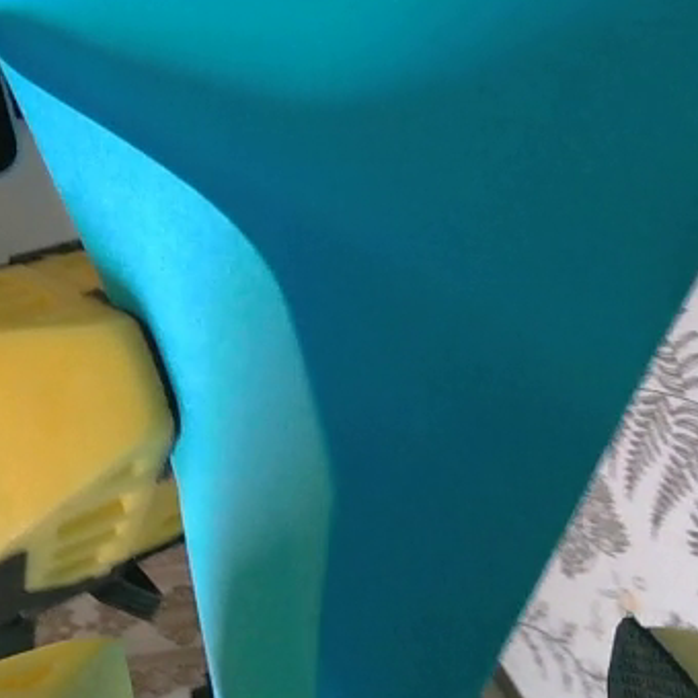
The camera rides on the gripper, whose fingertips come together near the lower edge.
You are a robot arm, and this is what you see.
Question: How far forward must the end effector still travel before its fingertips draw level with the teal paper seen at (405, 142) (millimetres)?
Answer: 8 millimetres

